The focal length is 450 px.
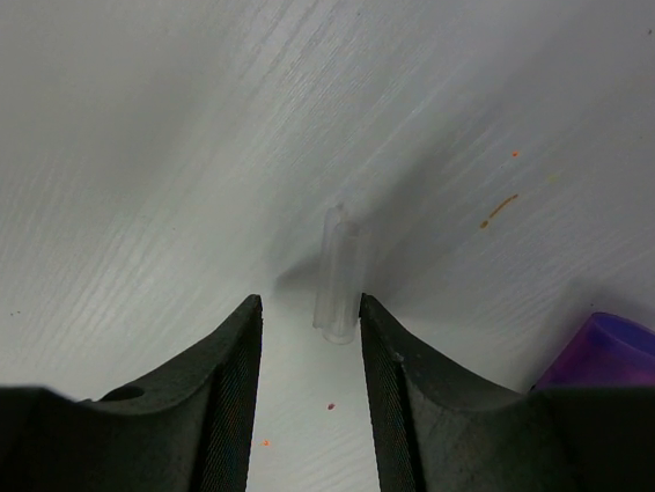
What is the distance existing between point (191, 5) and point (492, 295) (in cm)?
12.2

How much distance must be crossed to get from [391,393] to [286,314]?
0.079 meters

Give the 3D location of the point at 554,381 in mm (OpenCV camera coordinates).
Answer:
(68, 41, 137)

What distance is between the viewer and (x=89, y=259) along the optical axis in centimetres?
17.3

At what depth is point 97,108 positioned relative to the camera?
144 mm

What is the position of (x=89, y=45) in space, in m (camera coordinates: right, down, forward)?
(-0.073, -0.061, 0.136)

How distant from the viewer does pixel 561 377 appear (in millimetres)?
134

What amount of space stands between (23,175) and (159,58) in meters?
0.076

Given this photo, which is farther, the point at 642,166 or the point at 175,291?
the point at 175,291

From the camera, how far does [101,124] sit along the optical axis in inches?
5.76

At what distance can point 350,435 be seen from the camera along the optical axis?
0.179 metres

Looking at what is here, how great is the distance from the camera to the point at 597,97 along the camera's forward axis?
0.365 ft

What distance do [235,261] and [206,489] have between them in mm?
93

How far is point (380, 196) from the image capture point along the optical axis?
0.442ft

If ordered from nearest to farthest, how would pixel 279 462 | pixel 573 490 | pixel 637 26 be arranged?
pixel 573 490, pixel 637 26, pixel 279 462

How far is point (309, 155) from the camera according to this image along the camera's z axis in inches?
5.29

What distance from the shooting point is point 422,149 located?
12.6 cm

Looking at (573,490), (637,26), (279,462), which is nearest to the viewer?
(573,490)

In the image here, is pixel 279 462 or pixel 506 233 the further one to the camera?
pixel 279 462

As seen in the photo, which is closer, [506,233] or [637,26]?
[637,26]

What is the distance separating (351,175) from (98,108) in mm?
85

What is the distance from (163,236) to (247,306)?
0.048 meters

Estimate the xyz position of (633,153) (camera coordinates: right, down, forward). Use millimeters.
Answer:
(77, -23, 115)
